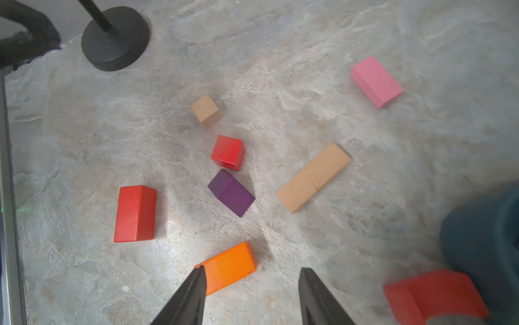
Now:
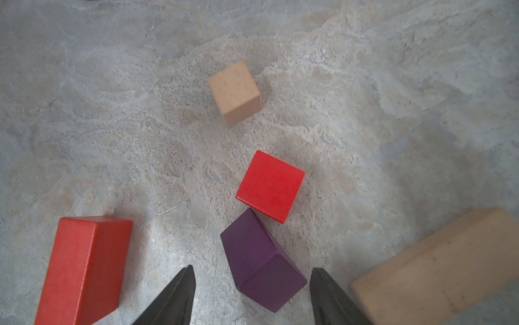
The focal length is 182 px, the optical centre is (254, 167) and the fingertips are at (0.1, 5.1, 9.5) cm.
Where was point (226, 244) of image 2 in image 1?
[212, 189]
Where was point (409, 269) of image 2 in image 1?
[297, 176]
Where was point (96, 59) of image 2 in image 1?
[120, 105]
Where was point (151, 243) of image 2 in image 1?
[169, 199]
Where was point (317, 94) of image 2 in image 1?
[250, 105]
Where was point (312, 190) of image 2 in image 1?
[253, 153]
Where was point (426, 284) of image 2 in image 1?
[304, 181]
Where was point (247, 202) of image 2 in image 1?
[217, 158]
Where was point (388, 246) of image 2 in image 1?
[292, 172]
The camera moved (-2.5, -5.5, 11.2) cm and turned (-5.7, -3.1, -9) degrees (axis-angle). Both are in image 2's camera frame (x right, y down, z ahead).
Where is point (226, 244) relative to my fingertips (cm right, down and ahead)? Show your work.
Same point in image 1: (212, 189)
Lens distortion: small
Without the rotation = (212, 189) rotated by (5.7, 3.1, 9) degrees = (221, 165)
Parallax in y = 165 - 244 = -79 px
Pixels from centre = 165 - 167 = -2 px
Depth = (focal length * move down - pixels from centre * move ahead) / parallax = (182 * (-5.5) - (-2) * 11.2) / (-79) = (-1001 - (-22.4)) / (-79) = -978.6 / (-79) = 12.4 cm
Right of the camera ≈ -1.9 cm
Down from the camera ≈ 4.9 cm
From the fingertips = (right, down, depth) - fingertips = (-1.9, 4.9, 12.4) - (0.1, 5.1, 9.5) = (-2.0, -0.2, 2.9) cm
Between the fingers? no
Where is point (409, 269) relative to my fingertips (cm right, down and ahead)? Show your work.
Same point in image 1: (297, 176)
Lens distortion: small
Without the rotation = (297, 176) rotated by (5.7, 3.1, 9) degrees = (307, 165)
Parallax in y = 165 - 269 = -104 px
Pixels from centre = 165 - 167 = -2 px
Depth = (focal length * move down - pixels from centre * move ahead) / parallax = (182 * (-5.5) - (-2) * 11.2) / (-104) = (-1001 - (-22.4)) / (-104) = -978.6 / (-104) = 9.4 cm
Right of the camera ≈ 8.1 cm
Down from the camera ≈ 4.9 cm
From the fingertips = (right, down, depth) - fingertips = (8.1, 4.9, 9.4) - (0.1, 5.1, 9.5) = (8.0, -0.2, -0.1) cm
Between the fingers? no
